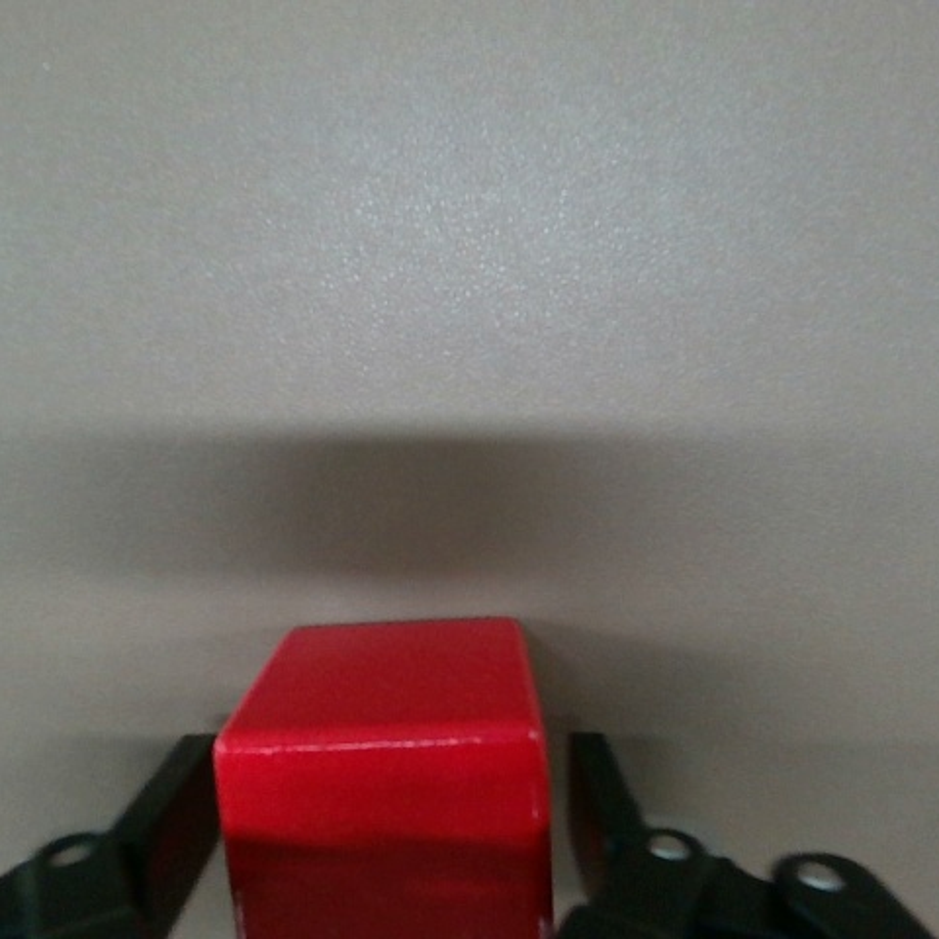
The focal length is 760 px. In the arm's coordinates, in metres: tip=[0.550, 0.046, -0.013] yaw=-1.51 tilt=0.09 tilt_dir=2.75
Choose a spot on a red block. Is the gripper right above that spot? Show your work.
Red block: at (384, 754)
Spot straight below the gripper: (392, 764)
Error right in the picture ≈ 0.004 m
Error up in the picture ≈ 0.032 m
Picture right, in the arm's axes = (cos(yaw), sin(yaw)) = (cos(-1.51), sin(-1.51)) = (0.061, -0.998)
Picture up, in the arm's axes = (-sin(yaw), cos(yaw)) = (0.998, 0.061)
Move = error right * picture right + error up * picture up = 0.004 * (0.061, -0.998) + 0.032 * (0.998, 0.061) = (0.032, -0.002) m
New position = tip + move = (0.550, 0.046) + (0.032, -0.002) = (0.582, 0.044) m
Length of the move = sqrt(0.032^2 + (-0.002)^2) = 0.032 m
Lined up (within 0.02 m)? 0.032 >= 0.02, so no
